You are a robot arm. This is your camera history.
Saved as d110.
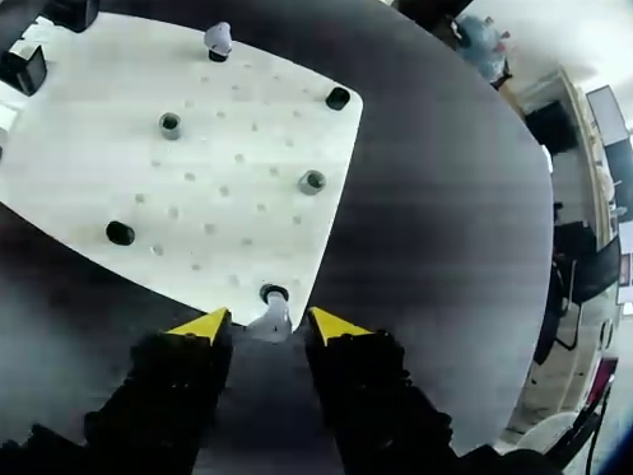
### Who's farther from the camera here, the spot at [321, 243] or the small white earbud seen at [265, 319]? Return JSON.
{"value": "spot at [321, 243]"}

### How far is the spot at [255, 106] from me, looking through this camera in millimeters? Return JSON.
{"value_mm": 138}

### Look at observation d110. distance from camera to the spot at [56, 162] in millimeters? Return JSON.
{"value_mm": 92}

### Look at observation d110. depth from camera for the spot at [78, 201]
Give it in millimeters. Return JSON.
{"value_mm": 98}

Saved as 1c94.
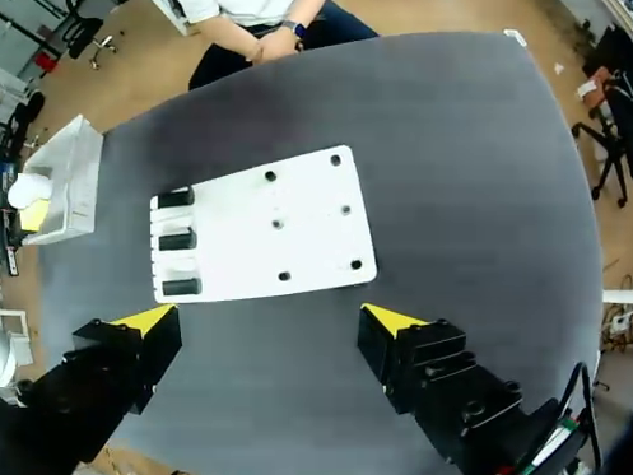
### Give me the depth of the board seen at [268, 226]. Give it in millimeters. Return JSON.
{"value_mm": 315}

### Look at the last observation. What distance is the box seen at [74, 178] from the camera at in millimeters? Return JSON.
{"value_mm": 331}

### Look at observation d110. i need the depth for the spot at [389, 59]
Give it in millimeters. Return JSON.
{"value_mm": 195}

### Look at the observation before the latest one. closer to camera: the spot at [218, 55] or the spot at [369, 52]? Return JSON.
{"value": "spot at [218, 55]"}

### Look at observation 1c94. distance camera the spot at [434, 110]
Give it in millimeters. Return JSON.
{"value_mm": 303}

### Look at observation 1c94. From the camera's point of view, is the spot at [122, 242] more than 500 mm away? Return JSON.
{"value": false}

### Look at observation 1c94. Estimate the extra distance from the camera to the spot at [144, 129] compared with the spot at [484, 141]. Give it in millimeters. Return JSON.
{"value_mm": 101}

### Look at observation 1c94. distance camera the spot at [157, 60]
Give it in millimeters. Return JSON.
{"value_mm": 1441}

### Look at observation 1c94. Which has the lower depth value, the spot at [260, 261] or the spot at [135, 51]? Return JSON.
{"value": "spot at [260, 261]"}

